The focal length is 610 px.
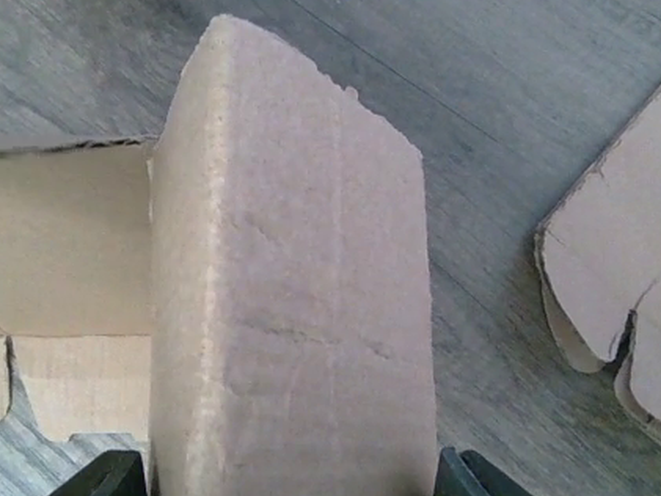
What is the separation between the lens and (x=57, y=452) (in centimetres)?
25.7

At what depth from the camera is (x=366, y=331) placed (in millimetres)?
88

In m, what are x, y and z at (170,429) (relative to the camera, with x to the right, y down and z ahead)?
(-0.020, 0.023, 0.074)

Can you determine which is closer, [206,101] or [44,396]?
[206,101]

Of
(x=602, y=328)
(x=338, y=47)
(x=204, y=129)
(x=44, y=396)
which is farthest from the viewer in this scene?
(x=338, y=47)

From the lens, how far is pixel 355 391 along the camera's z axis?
8.4 centimetres

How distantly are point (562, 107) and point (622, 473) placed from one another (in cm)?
19.3

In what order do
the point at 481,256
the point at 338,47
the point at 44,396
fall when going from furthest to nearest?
the point at 338,47 → the point at 481,256 → the point at 44,396

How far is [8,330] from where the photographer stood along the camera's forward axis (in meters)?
0.25

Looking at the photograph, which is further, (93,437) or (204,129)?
(93,437)

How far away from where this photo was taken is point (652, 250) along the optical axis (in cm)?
32.1

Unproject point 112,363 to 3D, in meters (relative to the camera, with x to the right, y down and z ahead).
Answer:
(-0.099, 0.052, 0.269)

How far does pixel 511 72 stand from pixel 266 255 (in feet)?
1.04

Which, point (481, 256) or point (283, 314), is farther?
point (481, 256)

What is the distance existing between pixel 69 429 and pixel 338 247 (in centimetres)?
22.3

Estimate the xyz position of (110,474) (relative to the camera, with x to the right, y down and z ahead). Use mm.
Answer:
(-29, 30, 78)

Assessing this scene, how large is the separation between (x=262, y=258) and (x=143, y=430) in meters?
0.22

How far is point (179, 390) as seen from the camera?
7.3 cm

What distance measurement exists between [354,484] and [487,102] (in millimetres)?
300

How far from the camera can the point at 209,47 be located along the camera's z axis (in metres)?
0.08

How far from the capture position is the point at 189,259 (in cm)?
7.5

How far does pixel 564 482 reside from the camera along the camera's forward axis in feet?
0.93

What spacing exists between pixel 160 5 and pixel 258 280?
313mm
